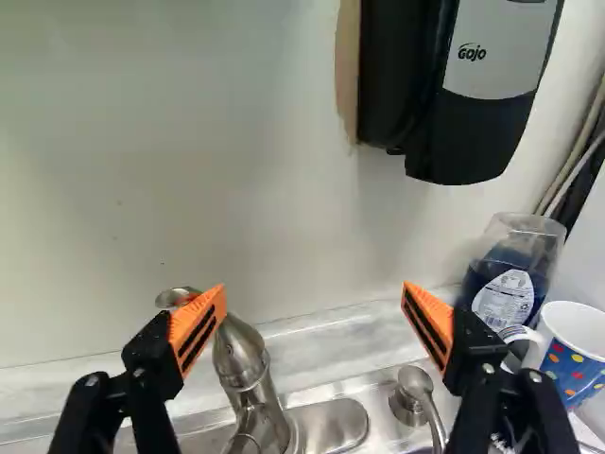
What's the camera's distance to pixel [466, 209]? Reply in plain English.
The depth of pixel [466, 209] is 310 mm.
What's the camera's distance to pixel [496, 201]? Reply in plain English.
The depth of pixel [496, 201] is 312 mm.
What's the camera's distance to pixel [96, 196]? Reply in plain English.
The depth of pixel [96, 196] is 213 mm.
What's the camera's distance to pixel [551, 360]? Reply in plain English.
The depth of pixel [551, 360] is 246 mm.
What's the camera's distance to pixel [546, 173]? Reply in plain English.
The depth of pixel [546, 173] is 302 mm.
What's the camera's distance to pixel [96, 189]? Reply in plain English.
The depth of pixel [96, 189] is 210 mm.
